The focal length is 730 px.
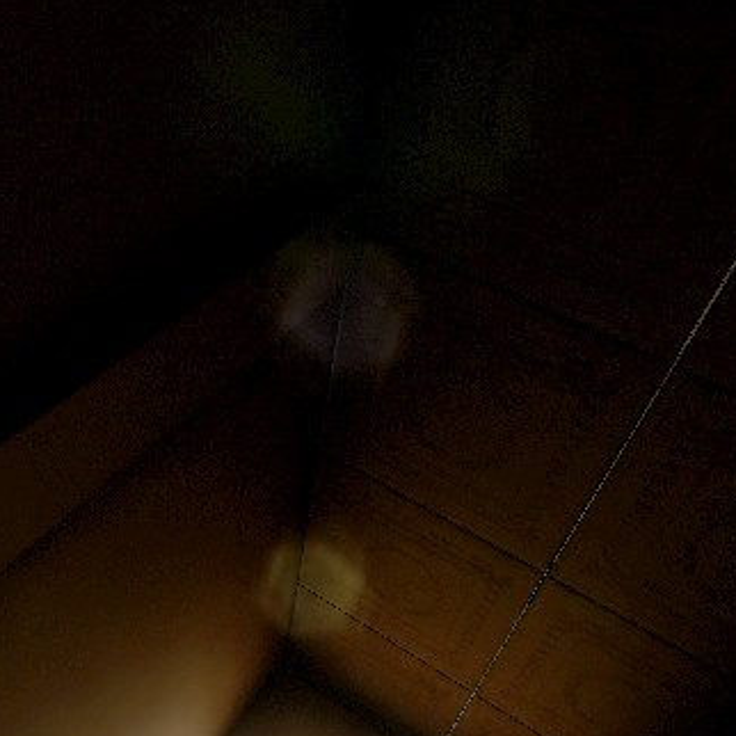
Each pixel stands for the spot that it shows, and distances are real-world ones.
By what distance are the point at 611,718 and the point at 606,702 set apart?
0.32ft

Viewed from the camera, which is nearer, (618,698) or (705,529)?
(705,529)

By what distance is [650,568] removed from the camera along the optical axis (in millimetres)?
2369

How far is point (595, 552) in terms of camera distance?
96.7 inches

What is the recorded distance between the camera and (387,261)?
230 centimetres

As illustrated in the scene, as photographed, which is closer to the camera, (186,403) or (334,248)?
(186,403)

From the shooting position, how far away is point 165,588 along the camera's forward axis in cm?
222

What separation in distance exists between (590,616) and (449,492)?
2.24 ft

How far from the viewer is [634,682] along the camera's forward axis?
2.68 meters

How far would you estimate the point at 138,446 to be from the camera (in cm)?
165

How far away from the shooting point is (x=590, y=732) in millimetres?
2964

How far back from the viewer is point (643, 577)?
2402mm

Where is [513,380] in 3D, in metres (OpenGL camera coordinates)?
(0.44, -0.05, -2.28)

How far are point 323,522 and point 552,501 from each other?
3.68 feet

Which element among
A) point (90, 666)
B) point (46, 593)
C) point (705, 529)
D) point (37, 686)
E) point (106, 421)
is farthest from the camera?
point (705, 529)

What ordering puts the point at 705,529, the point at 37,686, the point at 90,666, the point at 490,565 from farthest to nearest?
the point at 490,565, the point at 705,529, the point at 90,666, the point at 37,686

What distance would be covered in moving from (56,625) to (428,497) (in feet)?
4.71

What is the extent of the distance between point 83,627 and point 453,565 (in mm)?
1504

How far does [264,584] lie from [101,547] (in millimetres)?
1425

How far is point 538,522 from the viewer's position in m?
2.52

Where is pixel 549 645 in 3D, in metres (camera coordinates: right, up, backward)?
(0.72, -1.11, -2.82)

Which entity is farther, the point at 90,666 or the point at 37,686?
the point at 90,666

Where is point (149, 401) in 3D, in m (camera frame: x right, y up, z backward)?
(-0.49, -0.08, -1.61)
